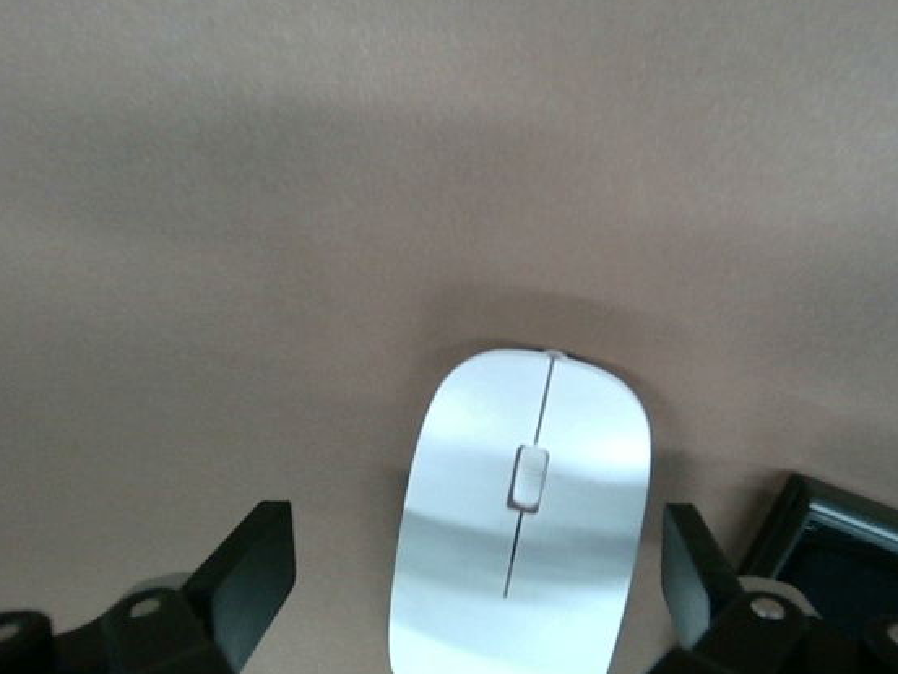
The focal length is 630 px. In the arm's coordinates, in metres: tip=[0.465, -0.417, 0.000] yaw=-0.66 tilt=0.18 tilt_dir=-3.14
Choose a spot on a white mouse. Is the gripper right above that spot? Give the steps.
White mouse: at (523, 522)
Where the gripper would land: (478, 547)
Gap right in the picture ≈ 0.014 m
Gap up in the picture ≈ 0.017 m
Picture right, in the arm's axes = (cos(yaw), sin(yaw)) = (cos(-0.66), sin(-0.66)) = (0.790, -0.613)
Picture up, in the arm's axes = (-sin(yaw), cos(yaw)) = (0.613, 0.790)
Move = gap right * picture right + gap up * picture up = 0.014 * (0.790, -0.613) + 0.017 * (0.613, 0.790) = (0.021, 0.005) m
Target = tip + move = (0.465, -0.417) + (0.021, 0.005) = (0.486, -0.412) m
Length of the move = sqrt(0.021^2 + 0.005^2) = 0.022 m
Lined up (within 0.02 m)? 0.022 >= 0.02, so no
